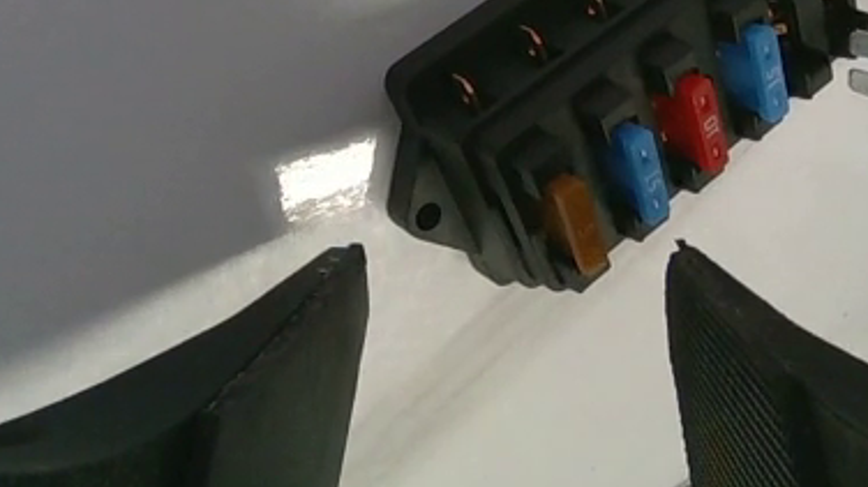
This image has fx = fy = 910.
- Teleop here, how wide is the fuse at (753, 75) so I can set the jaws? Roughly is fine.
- 1 cm.
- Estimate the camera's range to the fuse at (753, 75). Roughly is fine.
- 17 cm.
